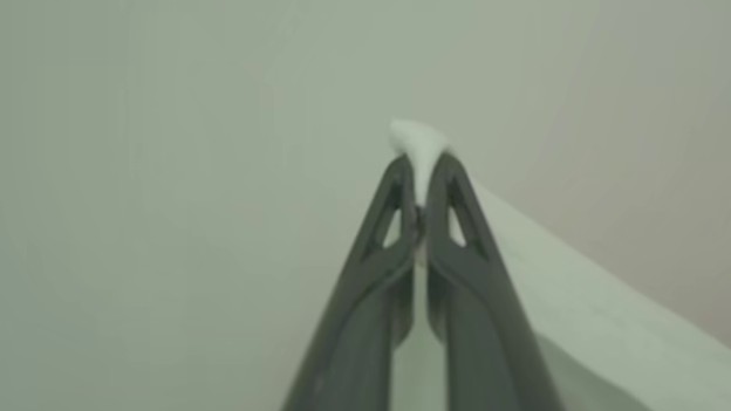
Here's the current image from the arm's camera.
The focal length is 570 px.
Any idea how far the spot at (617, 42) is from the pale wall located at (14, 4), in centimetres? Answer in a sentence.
The real-world distance between the spot at (617, 42) and the pale wall located at (14, 4) is approximately 30.0 centimeters.
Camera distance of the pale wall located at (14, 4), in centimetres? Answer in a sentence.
The range from the camera to the pale wall located at (14, 4) is 25.3 centimeters.
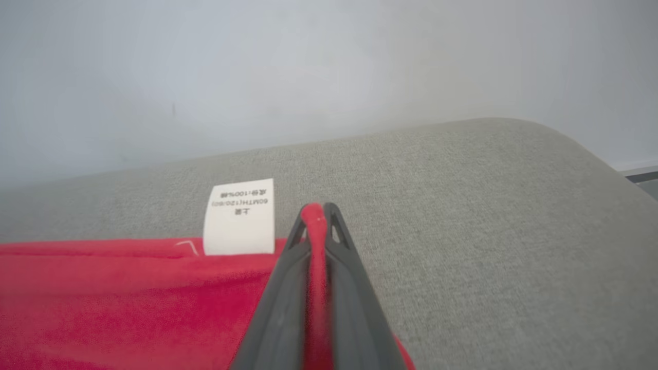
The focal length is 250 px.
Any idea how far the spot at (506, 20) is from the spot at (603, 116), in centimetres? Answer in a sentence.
The real-world distance between the spot at (506, 20) and the spot at (603, 116) is approximately 29.6 centimeters.
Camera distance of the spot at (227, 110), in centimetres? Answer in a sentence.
The range from the camera to the spot at (227, 110) is 37.5 centimeters.
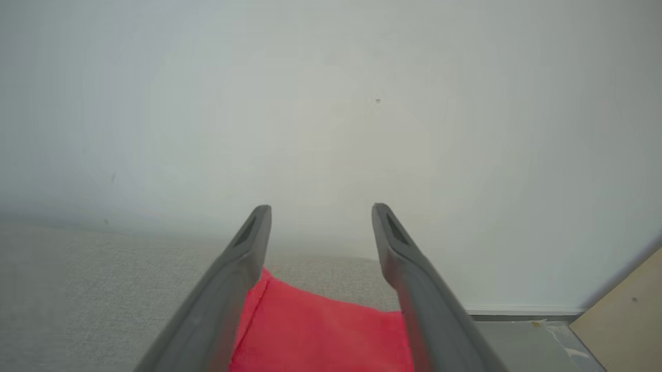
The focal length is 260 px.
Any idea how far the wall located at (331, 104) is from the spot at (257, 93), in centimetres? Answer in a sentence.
The real-world distance between the wall located at (331, 104) and the spot at (257, 93) is approximately 10.3 centimeters.
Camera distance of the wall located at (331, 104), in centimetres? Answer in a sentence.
The range from the camera to the wall located at (331, 104) is 36.4 centimeters.
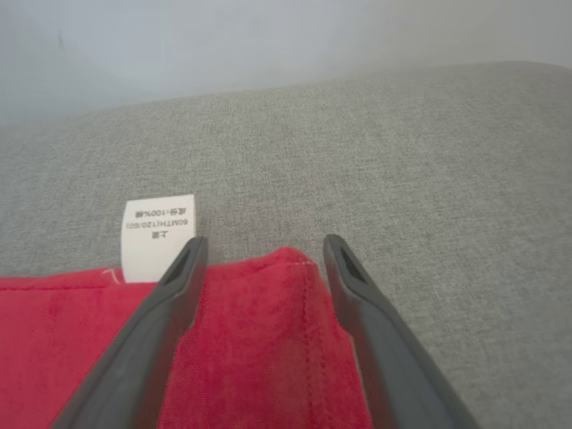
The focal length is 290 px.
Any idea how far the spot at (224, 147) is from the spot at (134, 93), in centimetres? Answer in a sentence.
The real-world distance between the spot at (224, 147) and the spot at (134, 93) is approximately 25.3 centimeters.
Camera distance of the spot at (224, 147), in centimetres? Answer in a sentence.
The range from the camera to the spot at (224, 147) is 15.9 centimeters.
